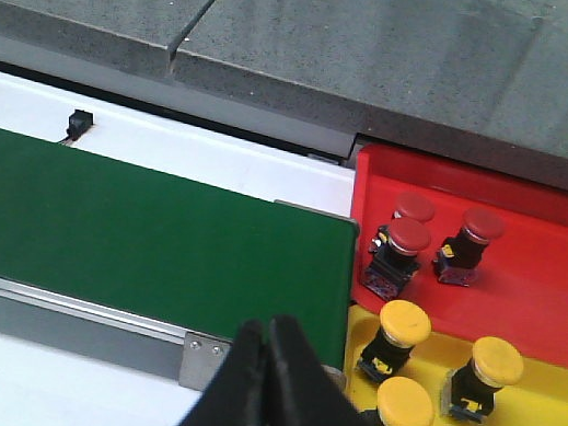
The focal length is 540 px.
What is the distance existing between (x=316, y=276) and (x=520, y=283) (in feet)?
0.84

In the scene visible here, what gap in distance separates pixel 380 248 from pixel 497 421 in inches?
6.56

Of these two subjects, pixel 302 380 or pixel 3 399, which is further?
pixel 3 399

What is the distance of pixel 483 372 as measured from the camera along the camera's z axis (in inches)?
15.19

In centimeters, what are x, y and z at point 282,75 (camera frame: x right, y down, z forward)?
(-0.1, -15.1, 59.0)

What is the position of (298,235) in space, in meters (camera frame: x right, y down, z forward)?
(0.012, 0.019, 0.451)

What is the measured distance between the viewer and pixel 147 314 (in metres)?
0.37

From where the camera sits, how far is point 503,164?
1.969 ft

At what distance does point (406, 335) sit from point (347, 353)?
6.9 cm

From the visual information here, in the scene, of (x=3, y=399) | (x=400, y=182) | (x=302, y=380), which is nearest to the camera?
(x=302, y=380)

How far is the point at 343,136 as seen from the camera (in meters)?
0.63

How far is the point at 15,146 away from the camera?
0.46 meters

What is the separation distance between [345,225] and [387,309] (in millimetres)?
94

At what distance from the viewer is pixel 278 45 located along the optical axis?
642 millimetres

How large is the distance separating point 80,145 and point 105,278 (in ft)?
0.85

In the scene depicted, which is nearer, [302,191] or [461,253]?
[461,253]

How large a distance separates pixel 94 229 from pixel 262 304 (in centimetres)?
14.1

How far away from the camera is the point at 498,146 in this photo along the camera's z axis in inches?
23.12

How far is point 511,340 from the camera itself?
1.654ft

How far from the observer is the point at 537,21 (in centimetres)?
89.2

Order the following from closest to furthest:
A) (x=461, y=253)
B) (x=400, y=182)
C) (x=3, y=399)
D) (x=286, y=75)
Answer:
(x=3, y=399) < (x=461, y=253) < (x=286, y=75) < (x=400, y=182)

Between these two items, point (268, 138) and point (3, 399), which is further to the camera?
point (268, 138)

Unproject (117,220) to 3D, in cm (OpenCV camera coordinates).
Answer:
(-13.1, 0.6, 42.1)
